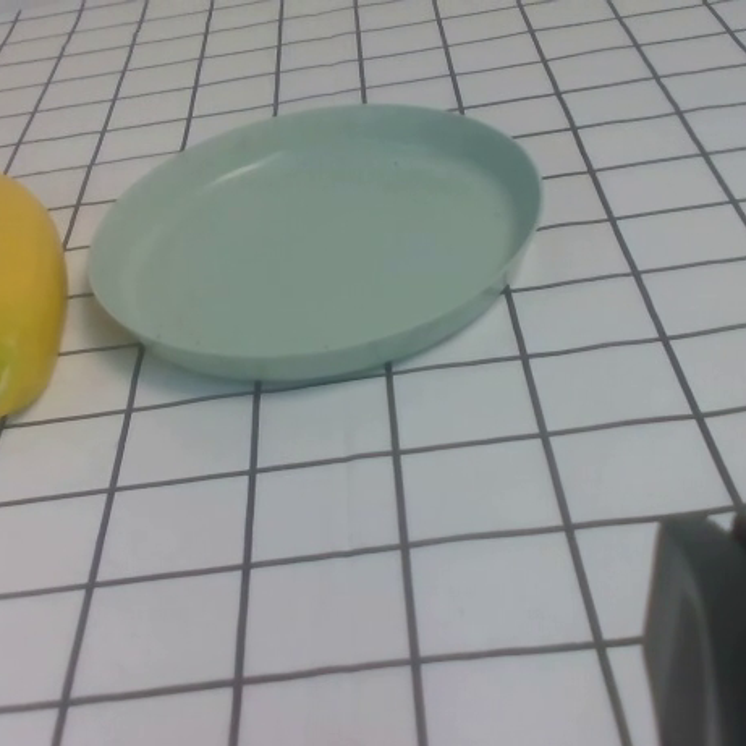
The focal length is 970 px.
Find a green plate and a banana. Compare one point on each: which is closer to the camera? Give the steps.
Green plate: at (309, 235), depth ≈ 39.7 cm
Banana: at (10, 290), depth ≈ 34.9 cm
Depths: 34.9 < 39.7
Closer to the camera: banana
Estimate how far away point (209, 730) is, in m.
0.24
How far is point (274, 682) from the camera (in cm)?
25.2
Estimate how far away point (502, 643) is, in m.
0.25
